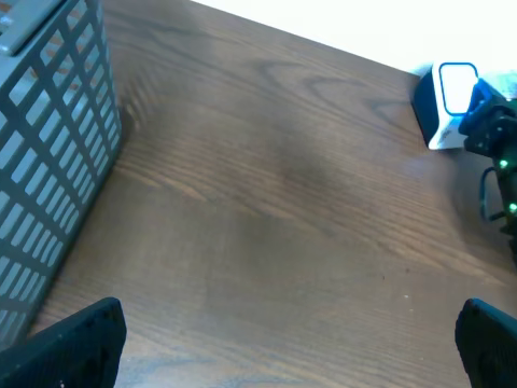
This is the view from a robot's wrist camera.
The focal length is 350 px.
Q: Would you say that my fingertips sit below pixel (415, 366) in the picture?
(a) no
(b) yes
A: a
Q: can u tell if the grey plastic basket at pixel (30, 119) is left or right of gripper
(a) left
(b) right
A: a
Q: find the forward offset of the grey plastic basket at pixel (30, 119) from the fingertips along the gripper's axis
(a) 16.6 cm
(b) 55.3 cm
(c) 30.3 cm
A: a
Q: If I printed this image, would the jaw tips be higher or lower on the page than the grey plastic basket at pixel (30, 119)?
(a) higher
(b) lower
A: b
